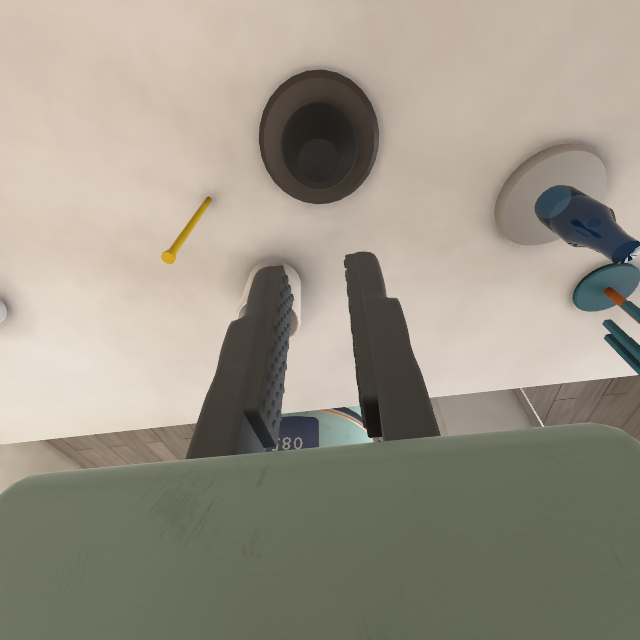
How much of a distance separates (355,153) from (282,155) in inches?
2.48

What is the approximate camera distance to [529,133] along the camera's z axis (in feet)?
0.973

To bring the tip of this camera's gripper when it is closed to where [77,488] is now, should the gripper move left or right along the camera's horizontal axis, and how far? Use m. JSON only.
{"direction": "left", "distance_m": 0.032}

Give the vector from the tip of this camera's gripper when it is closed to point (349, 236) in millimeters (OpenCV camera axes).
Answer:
(34, -65, 229)

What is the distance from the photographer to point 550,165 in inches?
11.89

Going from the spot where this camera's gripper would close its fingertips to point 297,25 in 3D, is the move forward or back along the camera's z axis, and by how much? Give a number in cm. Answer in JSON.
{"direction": "forward", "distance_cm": 11.6}

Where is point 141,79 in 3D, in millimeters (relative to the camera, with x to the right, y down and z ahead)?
(-148, -199, 270)

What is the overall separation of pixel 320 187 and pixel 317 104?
62 millimetres

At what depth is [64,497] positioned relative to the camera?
44 millimetres

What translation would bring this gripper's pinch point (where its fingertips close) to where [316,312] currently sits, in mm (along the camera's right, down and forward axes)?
(-4, 17, 299)

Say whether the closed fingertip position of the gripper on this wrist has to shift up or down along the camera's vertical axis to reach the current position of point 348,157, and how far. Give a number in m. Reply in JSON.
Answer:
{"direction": "up", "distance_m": 0.107}

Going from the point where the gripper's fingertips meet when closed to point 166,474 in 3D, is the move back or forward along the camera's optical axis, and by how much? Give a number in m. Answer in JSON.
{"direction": "back", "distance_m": 0.088}

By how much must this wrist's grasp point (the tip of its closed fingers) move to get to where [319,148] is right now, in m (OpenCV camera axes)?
(0.000, -0.105, 0.118)

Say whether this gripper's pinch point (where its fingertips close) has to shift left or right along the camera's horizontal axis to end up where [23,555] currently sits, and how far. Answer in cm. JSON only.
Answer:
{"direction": "left", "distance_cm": 3.5}

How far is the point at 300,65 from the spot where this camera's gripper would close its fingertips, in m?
0.223

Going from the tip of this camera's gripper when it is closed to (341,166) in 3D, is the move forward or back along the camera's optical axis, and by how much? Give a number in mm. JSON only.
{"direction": "forward", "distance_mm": 135}

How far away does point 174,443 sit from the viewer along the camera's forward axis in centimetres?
237.3

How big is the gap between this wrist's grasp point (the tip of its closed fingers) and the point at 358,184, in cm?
21.8

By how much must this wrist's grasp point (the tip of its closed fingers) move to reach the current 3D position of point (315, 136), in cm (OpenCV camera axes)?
(-0.3, -11.3, 11.7)

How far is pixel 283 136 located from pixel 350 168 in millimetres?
62
